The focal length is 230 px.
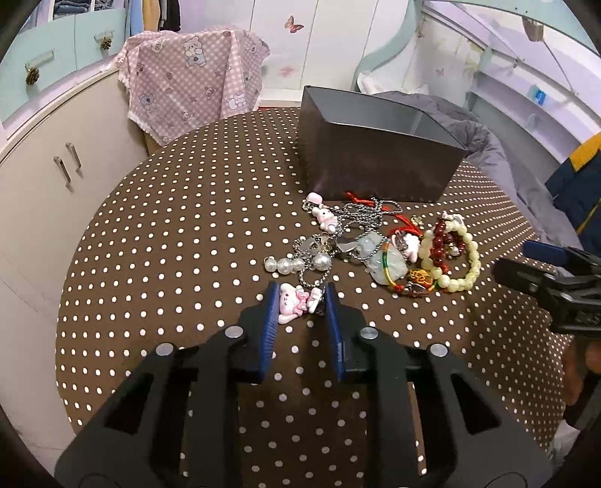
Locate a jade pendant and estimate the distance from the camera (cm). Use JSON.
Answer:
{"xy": [392, 263], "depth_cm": 14.7}

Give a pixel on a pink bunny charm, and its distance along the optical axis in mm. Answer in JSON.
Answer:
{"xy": [297, 302], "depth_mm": 121}

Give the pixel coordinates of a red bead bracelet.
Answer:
(438, 240)

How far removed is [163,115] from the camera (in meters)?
0.752

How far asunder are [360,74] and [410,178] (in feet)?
5.285

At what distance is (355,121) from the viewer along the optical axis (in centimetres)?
22.8

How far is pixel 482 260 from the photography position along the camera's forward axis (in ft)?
0.558

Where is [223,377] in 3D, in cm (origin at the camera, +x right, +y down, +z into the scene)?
(-2.3, 4.2, 5.5)

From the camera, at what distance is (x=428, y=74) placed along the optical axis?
1343 mm

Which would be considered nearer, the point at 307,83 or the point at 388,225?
the point at 388,225

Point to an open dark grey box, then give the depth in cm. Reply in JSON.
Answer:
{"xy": [379, 150], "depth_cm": 15.6}

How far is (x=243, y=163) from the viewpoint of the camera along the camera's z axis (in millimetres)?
206

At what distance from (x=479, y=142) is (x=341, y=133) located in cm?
109.2

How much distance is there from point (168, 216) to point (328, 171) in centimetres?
12.4

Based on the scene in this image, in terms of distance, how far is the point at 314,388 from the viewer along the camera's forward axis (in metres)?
0.096

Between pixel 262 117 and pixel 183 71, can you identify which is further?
pixel 183 71

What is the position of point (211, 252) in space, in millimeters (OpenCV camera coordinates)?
(-58, 13, 140)

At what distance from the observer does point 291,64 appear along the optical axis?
4.193ft

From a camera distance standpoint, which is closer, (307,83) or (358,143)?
(358,143)

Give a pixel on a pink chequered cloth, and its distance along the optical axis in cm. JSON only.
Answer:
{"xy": [195, 79], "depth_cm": 67.8}

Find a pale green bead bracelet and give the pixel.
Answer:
(466, 263)

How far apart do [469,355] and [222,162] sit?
259 millimetres

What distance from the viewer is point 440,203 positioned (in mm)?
215
